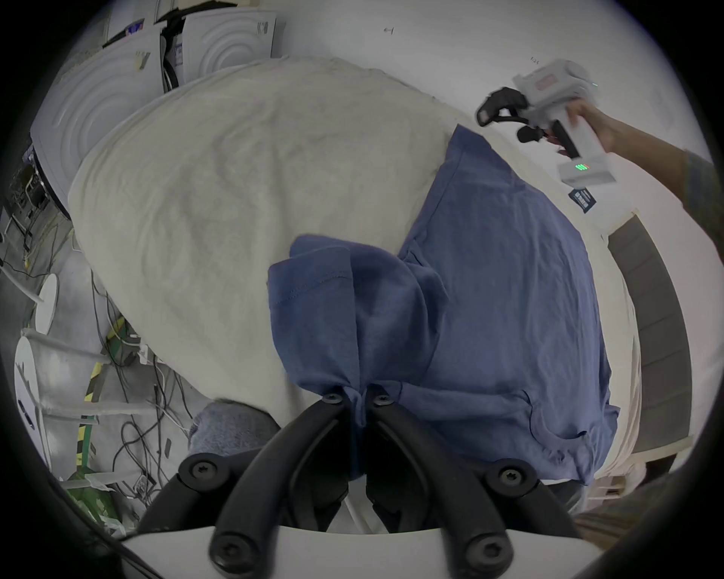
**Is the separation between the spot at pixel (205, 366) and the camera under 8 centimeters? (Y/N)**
N

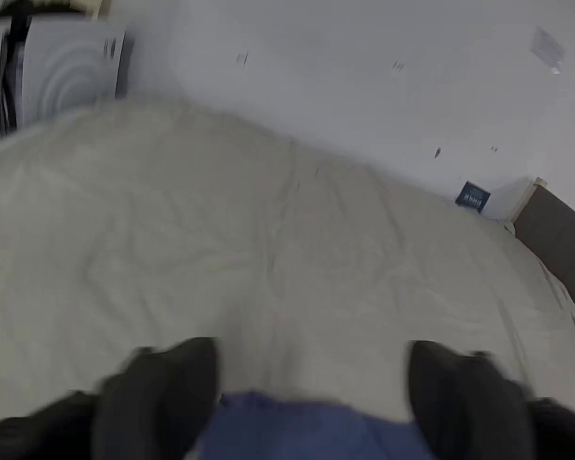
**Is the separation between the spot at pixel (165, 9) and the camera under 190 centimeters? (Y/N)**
Y

